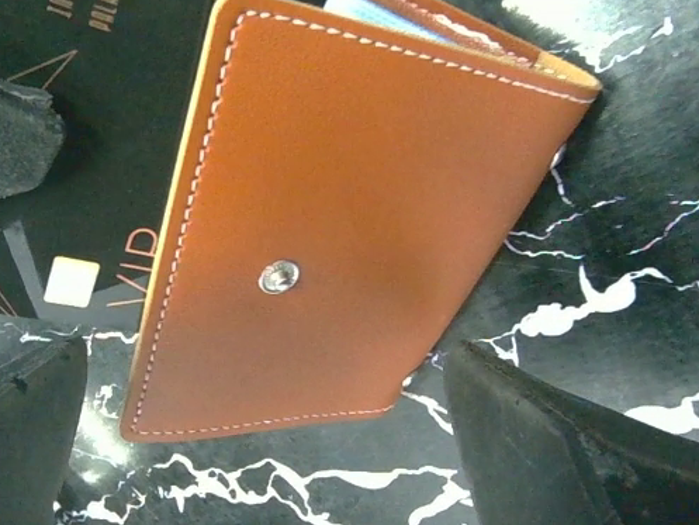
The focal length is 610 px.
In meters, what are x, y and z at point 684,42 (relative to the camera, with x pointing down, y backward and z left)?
(-0.043, -0.130, -0.066)

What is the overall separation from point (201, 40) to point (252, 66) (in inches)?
0.48

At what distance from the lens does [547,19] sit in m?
0.139

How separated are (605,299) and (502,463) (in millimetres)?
56

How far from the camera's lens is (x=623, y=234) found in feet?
0.481

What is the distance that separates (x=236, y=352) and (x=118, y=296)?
28mm

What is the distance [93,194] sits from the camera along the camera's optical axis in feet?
0.339

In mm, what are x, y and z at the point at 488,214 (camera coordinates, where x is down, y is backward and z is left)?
(-11, -144, -31)

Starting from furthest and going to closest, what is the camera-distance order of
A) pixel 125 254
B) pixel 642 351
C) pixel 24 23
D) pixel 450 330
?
1. pixel 450 330
2. pixel 642 351
3. pixel 125 254
4. pixel 24 23

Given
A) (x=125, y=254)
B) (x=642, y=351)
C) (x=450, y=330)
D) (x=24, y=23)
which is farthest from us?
(x=450, y=330)

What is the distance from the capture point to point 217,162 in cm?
9.9

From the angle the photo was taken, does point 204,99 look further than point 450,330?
No

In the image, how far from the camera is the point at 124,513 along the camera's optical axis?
291mm

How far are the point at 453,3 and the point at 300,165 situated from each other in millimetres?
66

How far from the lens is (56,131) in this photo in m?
0.090

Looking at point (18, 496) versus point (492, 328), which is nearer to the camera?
point (18, 496)

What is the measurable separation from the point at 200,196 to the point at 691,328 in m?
0.115

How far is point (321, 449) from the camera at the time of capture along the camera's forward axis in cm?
21.3

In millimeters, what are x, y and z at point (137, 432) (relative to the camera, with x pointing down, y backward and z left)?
(38, -131, 48)

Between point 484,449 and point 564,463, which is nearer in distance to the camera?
point 564,463

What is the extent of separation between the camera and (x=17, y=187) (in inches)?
3.61

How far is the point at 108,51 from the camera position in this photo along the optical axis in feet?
0.303

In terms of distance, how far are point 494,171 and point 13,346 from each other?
0.262m
